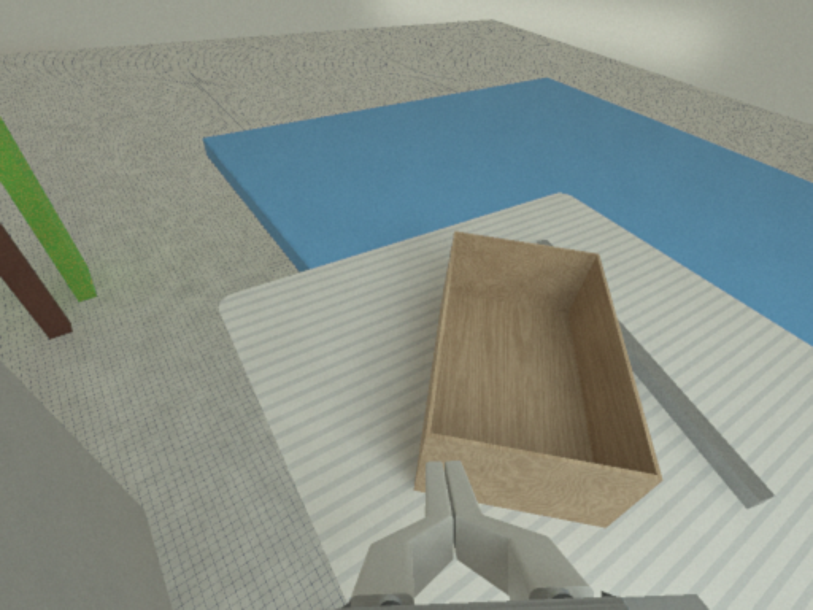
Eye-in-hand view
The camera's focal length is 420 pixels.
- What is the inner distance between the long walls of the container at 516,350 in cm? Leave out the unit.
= 11
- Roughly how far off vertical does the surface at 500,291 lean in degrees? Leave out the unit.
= 0
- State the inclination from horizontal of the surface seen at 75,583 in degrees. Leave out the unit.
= 90
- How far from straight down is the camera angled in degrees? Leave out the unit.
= 46
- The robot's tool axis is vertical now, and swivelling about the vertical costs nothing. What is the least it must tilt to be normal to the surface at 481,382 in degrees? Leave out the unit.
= 0
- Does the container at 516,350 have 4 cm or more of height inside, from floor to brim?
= yes
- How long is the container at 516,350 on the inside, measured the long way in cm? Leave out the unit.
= 18
